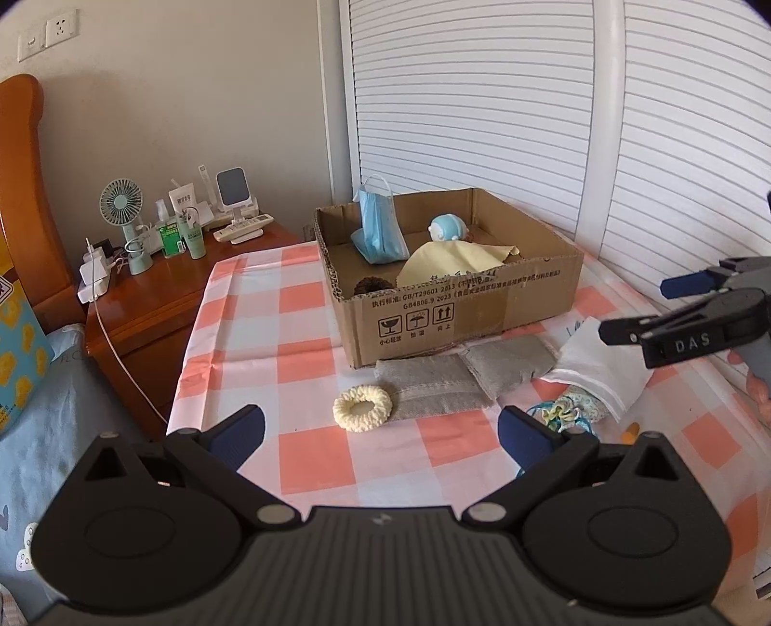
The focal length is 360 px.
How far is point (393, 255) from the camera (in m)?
0.435
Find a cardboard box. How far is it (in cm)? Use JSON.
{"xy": [445, 311], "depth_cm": 30.8}
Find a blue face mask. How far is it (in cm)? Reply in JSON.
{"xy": [378, 240], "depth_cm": 41.9}
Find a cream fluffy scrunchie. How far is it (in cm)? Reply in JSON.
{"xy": [360, 394], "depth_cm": 28.7}
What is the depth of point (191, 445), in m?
0.085
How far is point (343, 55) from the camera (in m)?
0.827
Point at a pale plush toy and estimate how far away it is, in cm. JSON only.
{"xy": [448, 227], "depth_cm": 44.6}
